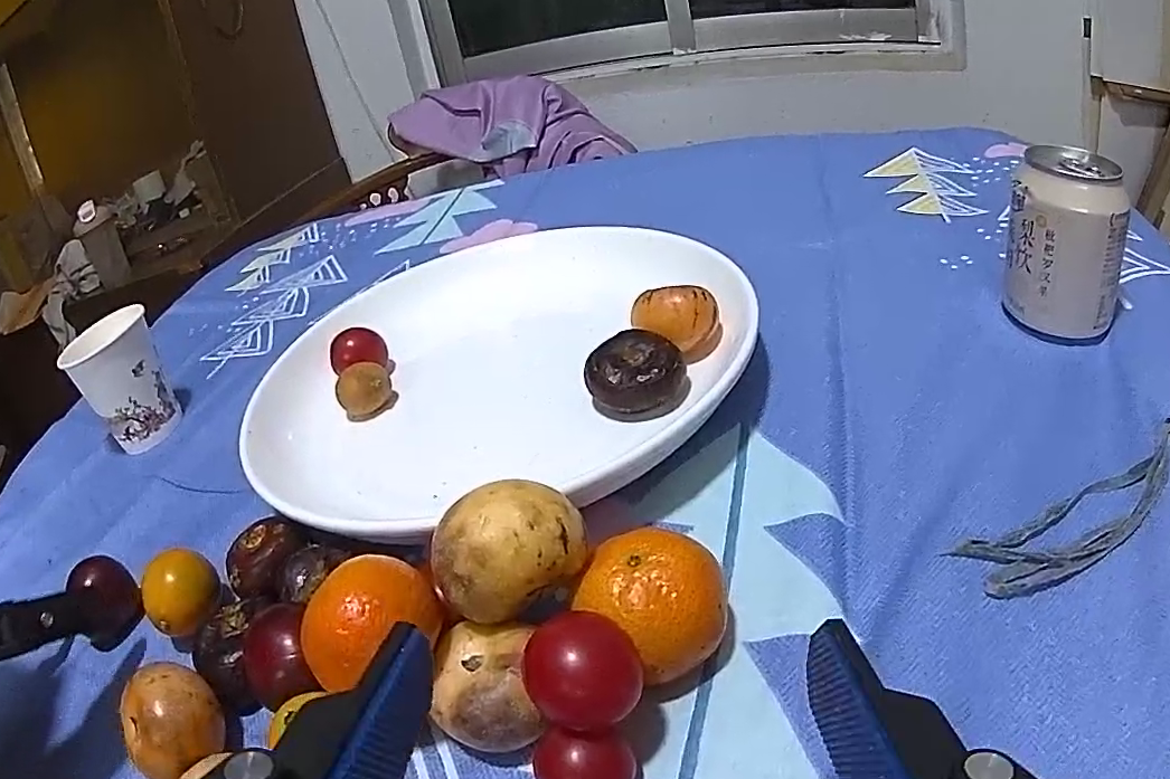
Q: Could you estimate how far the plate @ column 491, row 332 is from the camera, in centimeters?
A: About 38.3cm.
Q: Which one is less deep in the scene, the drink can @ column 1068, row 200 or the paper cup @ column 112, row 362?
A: The drink can.
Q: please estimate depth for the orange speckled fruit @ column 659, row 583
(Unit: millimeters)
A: About 188mm.
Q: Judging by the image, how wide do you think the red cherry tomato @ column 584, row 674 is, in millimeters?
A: About 30mm.
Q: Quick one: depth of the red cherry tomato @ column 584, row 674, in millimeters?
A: About 164mm.
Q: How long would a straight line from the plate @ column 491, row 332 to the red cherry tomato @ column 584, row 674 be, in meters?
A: About 0.261m.
